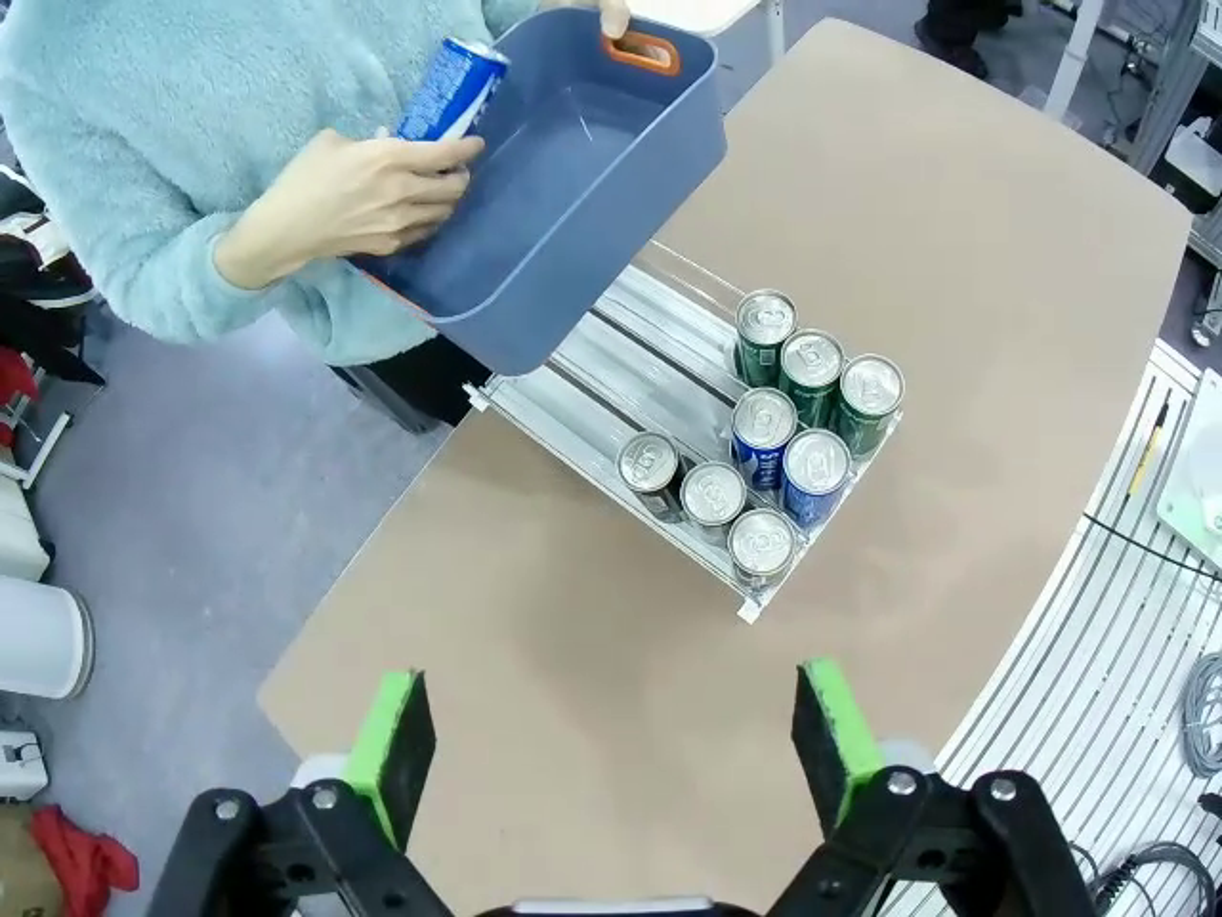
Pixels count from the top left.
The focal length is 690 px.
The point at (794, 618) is 0.0 in above the work surface.
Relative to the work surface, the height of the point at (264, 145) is 13.4 in.
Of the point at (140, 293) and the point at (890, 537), the point at (140, 293) is higher.
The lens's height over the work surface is 25.5 in.
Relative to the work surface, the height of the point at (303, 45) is 15.1 in.
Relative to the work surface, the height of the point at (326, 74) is 13.8 in.
